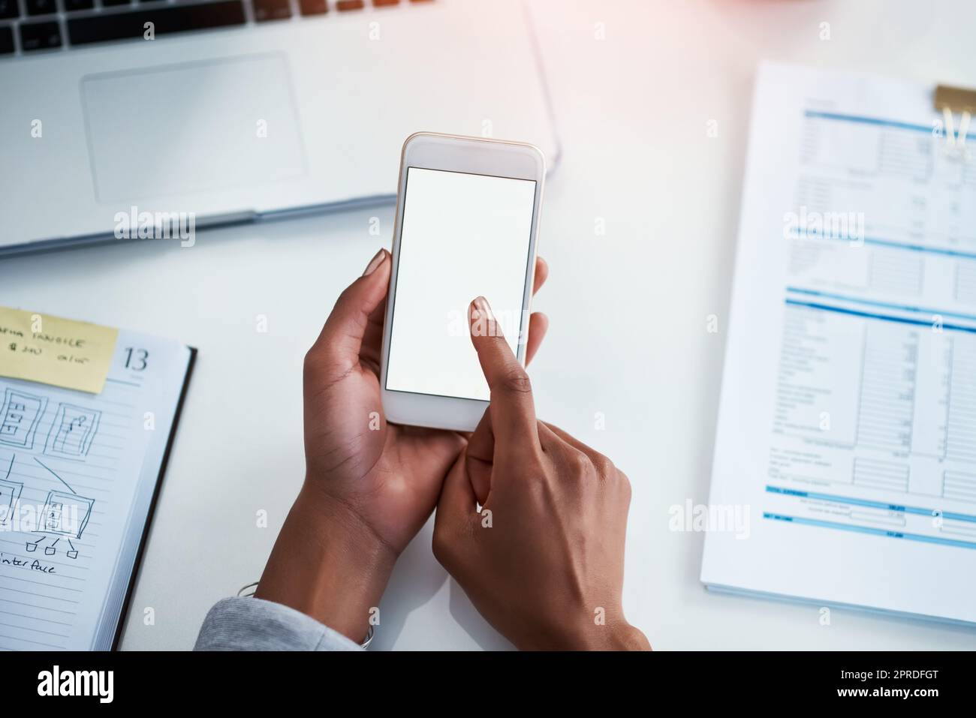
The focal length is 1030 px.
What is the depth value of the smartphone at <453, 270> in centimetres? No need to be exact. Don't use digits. Forty-eight centimetres.
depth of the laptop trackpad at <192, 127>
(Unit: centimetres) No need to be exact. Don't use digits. Fifty-two centimetres.
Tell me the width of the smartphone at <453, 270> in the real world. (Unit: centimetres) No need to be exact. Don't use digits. Six centimetres.
